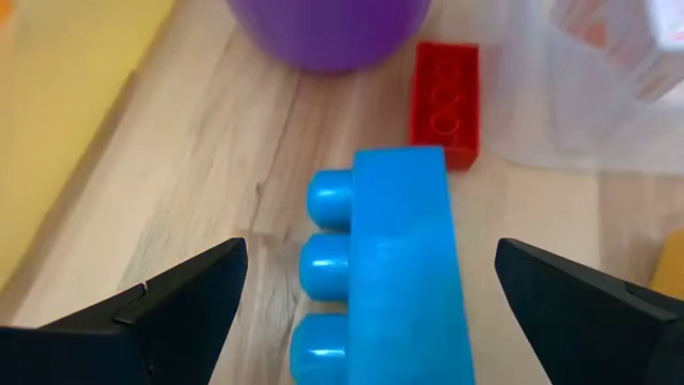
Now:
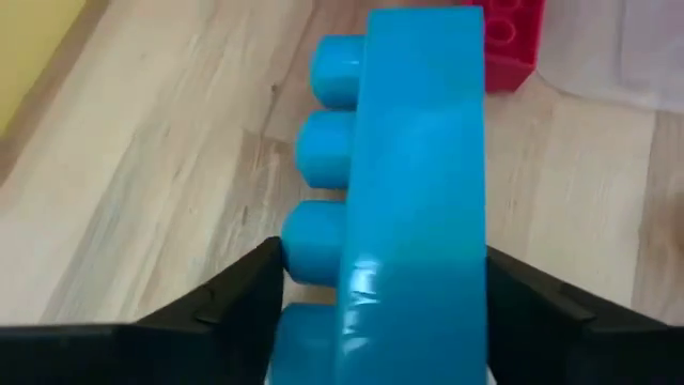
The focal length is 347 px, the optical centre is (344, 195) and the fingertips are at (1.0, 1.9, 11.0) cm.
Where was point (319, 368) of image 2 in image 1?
out of view
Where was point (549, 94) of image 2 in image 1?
[501, 165]
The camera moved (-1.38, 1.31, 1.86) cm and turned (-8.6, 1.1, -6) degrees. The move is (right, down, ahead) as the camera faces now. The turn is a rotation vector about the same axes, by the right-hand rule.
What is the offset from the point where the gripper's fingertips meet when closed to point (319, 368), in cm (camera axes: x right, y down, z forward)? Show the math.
Match in image 1: out of view, so can't triangulate
Estimated depth: about 9.1 cm
Right of the camera = (x - centre x) * depth / focal length = (319 - 344) * 9.1 / 347 = -0.7 cm
Down from the camera = (y - centre y) * depth / focal length = (368 - 195) * 9.1 / 347 = 4.5 cm
From the fingertips = (right, down, depth) - fingertips = (-0.7, 4.5, 9.1) - (1.0, 1.9, 11.0) = (-1.7, 2.6, -1.9) cm
Would closing now pinch that exact spot? no
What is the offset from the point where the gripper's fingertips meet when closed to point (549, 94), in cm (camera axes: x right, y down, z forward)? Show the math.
Match in image 1: (501, 165)
Lens distortion: small
Corrected for the turn = (501, 165) rotated by (8.6, -1.1, 6) degrees = (501, 129)
Shift in x = 501 - 549 = -48 px
Pixels from centre = 501 - 344 = 157 px
Depth = (focal length * move right - pixels from centre * move ahead) / shift = (347 * (-1.38) - 157 * 1.86) / (-48) = (-478.86 - 292.02) / (-48) = -770.88 / (-48) = 16.1 cm
Right of the camera: about 9.7 cm
Down from the camera: about -4.7 cm
From the fingertips = (right, down, depth) - fingertips = (9.7, -4.7, 16.1) - (1.0, 1.9, 11.0) = (8.7, -6.6, 5.1) cm
Would closing now pinch that exact spot? no
